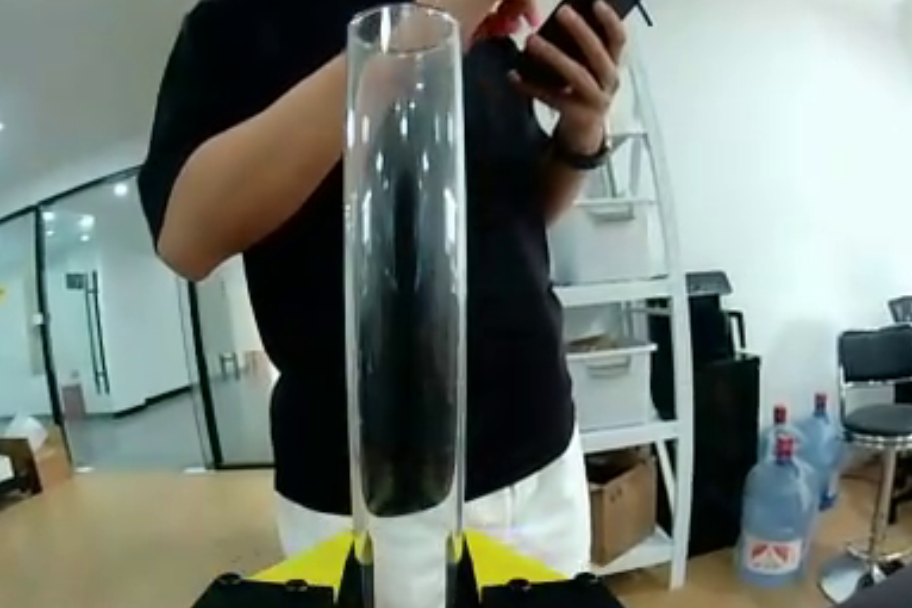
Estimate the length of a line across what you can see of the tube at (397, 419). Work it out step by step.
True span ≈ 2.1 cm
Opposite edges: (351, 420), (463, 418)
Apparent span = sqrt((463 - 351)^2 + (420 - 418)^2) = 112 px
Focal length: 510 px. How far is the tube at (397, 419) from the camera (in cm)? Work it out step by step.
Distance = focal length * true span / apparent span = 510 * 2.1 / 112 = 9.6 cm
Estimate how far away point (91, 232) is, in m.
3.51
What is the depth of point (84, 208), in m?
3.43
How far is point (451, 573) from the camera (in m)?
0.09
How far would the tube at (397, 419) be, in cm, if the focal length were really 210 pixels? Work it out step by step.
Distance = focal length * true span / apparent span = 210 * 2.1 / 112 = 3.9 cm
